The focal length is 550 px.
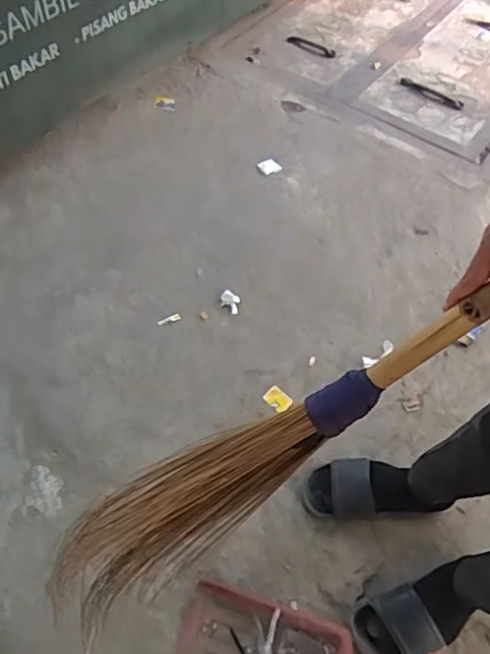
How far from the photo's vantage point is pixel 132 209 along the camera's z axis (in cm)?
144.3

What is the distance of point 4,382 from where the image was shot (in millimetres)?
1169

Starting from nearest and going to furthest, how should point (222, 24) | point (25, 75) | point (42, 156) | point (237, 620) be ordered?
point (237, 620), point (25, 75), point (42, 156), point (222, 24)

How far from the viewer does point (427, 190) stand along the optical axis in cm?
155.5

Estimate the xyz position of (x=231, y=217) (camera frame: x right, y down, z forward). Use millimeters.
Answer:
(-36, -291, 1447)

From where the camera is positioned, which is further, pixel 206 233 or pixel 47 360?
pixel 206 233

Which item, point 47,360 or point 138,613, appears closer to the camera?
point 138,613

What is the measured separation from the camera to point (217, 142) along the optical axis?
1.61 meters

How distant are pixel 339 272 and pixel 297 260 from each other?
4.30 inches

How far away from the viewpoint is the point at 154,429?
3.664 ft

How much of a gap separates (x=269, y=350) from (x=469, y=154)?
0.93m

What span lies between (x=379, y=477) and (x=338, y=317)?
382 millimetres

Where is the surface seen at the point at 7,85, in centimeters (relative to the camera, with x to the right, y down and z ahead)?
(-60.7, -61.8, 136.8)

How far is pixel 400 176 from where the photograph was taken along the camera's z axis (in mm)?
1581

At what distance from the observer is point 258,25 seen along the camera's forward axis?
2013mm

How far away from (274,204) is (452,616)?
101.0cm

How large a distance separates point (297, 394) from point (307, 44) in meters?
1.40

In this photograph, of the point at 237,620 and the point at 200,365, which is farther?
the point at 200,365

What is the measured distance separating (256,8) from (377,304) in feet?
4.48

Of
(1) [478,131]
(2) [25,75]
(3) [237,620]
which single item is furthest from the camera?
(1) [478,131]

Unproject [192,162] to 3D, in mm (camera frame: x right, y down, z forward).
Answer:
(-151, -471, 1551)

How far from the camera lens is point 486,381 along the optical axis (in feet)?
4.00

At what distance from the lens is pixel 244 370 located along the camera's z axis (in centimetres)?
121.3
